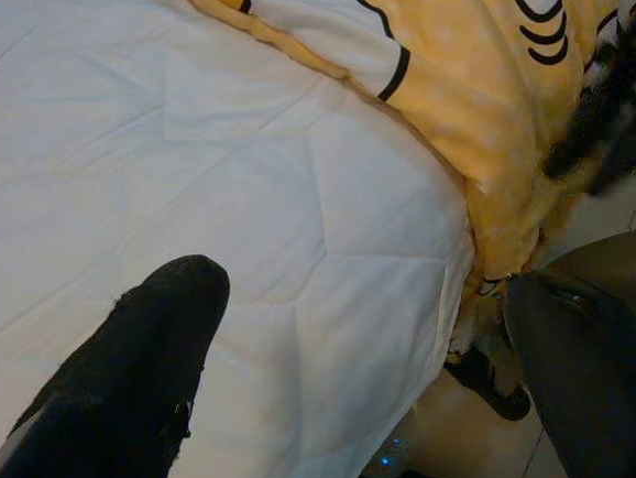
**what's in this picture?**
a white quilted sheet or cover with a yellow patterned cloth bunched at its edge, dark gripper-like fingers in the foreground, and a tiled floor below.

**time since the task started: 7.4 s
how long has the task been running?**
it's been running for 7.4 seconds.

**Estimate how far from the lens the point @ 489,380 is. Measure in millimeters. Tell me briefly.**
Roughly 861 mm.

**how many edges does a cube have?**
twelve edges

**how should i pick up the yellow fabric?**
pinch a loose fold and lift gently

